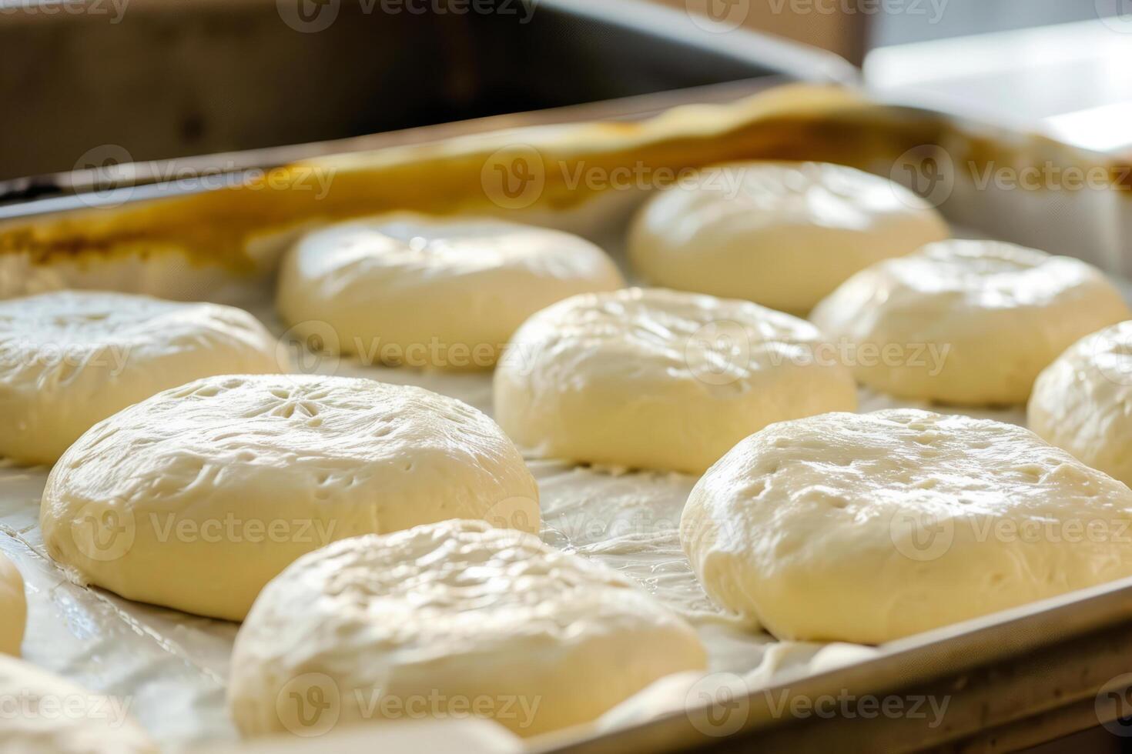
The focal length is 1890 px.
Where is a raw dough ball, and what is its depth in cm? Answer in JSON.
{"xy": [267, 483], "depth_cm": 37.6}
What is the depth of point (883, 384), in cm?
50.0
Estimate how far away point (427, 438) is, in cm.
39.4
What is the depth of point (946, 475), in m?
0.388
